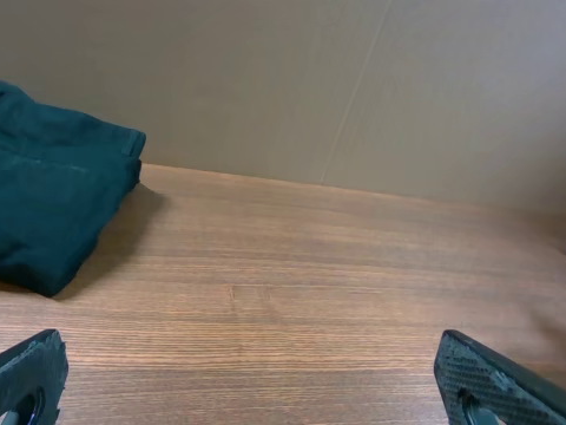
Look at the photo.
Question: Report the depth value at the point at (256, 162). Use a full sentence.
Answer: The camera's distance to the point at (256, 162) comes out to 0.635 meters.

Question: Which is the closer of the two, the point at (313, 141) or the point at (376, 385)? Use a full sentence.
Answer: Between the point at (313, 141) and the point at (376, 385), the lens is nearest to the point at (376, 385).

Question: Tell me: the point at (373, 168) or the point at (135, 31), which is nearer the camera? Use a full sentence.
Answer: For the point at (373, 168) versus the point at (135, 31), closer to the camera is the point at (135, 31).

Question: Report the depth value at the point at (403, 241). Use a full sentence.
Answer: The camera's distance to the point at (403, 241) comes out to 0.575 meters.

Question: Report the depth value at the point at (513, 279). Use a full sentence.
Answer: Seen from the camera, the point at (513, 279) lies at a depth of 0.557 meters.

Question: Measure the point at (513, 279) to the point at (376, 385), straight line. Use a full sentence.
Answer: The distance separating the point at (513, 279) and the point at (376, 385) is roughly 0.337 meters.

